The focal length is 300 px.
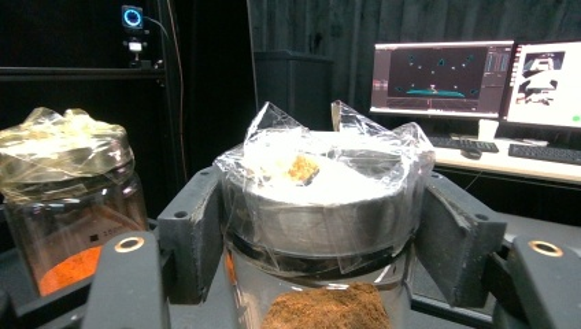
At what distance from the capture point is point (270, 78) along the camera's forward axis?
1592 mm

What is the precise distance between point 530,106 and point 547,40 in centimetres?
31.0

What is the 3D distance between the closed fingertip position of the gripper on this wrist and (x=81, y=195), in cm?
10.3

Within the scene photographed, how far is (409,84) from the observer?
174.5cm

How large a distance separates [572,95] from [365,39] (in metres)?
1.140

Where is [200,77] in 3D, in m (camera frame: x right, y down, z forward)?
(-0.387, -0.377, 1.291)

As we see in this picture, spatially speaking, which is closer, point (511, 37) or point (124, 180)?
point (124, 180)

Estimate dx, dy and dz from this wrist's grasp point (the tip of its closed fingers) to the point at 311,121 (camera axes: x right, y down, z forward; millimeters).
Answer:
(134, -288, 1847)

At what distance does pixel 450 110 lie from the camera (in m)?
1.679

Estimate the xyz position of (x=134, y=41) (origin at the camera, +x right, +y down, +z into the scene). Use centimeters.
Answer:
(-60.5, -47.8, 115.5)

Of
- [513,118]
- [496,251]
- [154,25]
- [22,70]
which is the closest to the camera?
[496,251]

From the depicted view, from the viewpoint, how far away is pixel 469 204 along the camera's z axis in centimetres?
7.2

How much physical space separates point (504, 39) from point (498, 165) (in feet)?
2.522

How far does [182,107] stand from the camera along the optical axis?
1.369 m

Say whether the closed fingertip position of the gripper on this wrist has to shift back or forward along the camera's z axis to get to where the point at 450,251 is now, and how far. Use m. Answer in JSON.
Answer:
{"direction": "back", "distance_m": 0.040}

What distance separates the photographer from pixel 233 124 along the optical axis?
1292 millimetres

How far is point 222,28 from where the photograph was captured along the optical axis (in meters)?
1.189

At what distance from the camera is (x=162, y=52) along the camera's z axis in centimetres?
123.7

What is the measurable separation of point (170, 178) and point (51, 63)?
0.643 meters

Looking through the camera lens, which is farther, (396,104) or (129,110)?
(396,104)

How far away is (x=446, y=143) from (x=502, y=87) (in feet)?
1.378

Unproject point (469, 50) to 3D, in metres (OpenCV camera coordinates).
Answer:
(0.962, -0.613, 1.586)

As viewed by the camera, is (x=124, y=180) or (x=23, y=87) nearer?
(x=124, y=180)

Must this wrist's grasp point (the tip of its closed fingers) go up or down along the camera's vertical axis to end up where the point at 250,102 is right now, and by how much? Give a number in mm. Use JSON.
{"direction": "up", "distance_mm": 264}

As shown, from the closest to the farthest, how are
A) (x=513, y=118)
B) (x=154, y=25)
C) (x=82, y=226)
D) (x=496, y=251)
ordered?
(x=496, y=251) < (x=82, y=226) < (x=154, y=25) < (x=513, y=118)

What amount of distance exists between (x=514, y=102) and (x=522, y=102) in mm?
34

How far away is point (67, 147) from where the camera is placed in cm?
12.9
